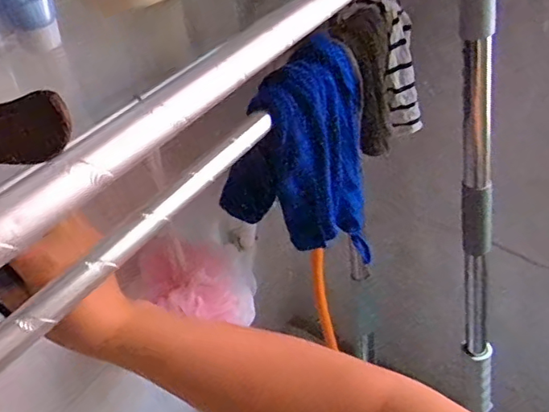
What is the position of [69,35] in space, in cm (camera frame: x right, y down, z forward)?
(-14.7, -12.2, 38.1)

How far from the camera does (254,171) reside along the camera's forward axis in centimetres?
46.3

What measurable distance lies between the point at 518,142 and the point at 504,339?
1.002 feet

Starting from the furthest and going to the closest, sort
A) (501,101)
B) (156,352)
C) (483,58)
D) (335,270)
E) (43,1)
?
(335,270), (501,101), (483,58), (156,352), (43,1)

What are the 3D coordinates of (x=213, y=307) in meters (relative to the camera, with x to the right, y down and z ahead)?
(-0.057, 0.095, 0.495)

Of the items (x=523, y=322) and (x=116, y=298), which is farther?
(x=523, y=322)

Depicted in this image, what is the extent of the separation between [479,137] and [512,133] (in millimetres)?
297

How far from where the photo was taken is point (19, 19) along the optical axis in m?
0.293

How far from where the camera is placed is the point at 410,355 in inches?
38.67

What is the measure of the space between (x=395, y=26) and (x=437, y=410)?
1.127ft

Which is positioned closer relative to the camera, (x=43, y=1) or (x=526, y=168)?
(x=43, y=1)

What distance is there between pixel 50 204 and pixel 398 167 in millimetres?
664

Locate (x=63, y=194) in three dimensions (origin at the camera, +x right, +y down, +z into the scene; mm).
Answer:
(-70, -4, 176)

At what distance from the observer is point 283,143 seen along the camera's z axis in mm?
434

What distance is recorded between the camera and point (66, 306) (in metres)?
0.268

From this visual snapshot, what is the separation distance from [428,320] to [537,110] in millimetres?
419

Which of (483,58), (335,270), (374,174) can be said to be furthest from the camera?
(335,270)

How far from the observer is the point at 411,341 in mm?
965

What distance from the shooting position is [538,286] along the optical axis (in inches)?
29.02

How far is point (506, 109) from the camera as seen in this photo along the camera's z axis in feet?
2.371

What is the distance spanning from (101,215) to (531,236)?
74.6 centimetres

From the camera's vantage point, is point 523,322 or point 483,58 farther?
point 523,322

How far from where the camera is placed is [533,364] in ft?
2.645
